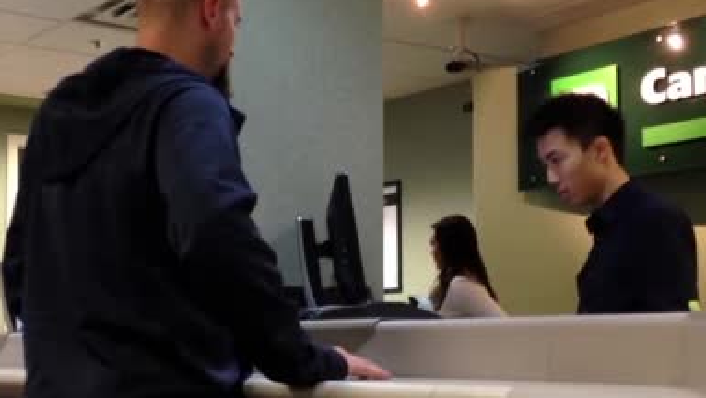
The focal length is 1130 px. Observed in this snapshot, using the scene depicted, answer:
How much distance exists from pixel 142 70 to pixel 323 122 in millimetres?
1630

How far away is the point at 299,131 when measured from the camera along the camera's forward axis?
301 cm

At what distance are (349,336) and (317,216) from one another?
1288 millimetres

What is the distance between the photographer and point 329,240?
106 inches

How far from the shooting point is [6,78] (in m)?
7.25

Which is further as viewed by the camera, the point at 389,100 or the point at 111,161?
the point at 389,100

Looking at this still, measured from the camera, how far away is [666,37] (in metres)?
5.26

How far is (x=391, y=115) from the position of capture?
7886mm

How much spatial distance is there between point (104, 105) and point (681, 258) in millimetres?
1127

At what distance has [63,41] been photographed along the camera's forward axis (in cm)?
632

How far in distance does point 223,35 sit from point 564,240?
4.52 metres

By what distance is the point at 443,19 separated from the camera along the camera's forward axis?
5.94 meters

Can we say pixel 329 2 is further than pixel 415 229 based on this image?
No

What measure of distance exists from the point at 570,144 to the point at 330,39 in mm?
1041

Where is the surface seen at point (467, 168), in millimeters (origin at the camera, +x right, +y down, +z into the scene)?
(736, -195, 7340)

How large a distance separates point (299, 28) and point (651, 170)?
2.78 metres

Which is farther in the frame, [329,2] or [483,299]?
[483,299]

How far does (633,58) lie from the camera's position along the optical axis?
5427 mm

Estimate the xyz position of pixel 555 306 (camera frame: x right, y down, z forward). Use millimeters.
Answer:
(1063, 566, 5951)

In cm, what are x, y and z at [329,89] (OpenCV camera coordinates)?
(-7, -30, 309)

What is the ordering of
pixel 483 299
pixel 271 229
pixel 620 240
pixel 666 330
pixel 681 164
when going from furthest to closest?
pixel 681 164 > pixel 483 299 > pixel 271 229 > pixel 620 240 > pixel 666 330

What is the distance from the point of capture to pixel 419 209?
25.1ft

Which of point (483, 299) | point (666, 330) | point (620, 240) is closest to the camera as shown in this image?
point (666, 330)
